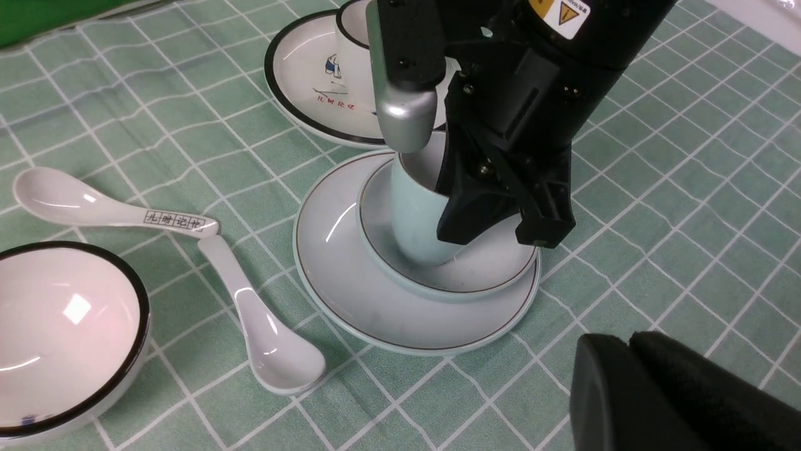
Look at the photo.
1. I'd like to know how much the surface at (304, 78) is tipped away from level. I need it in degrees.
11 deg.
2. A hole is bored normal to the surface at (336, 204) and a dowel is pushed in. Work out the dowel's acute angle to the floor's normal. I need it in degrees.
25 deg.
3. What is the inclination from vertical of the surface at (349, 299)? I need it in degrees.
68 deg.
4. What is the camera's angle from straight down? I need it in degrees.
38 deg.
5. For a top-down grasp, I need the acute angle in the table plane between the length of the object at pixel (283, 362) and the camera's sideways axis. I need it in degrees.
50 deg.
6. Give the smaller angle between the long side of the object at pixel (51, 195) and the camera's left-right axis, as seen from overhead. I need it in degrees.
0 deg.
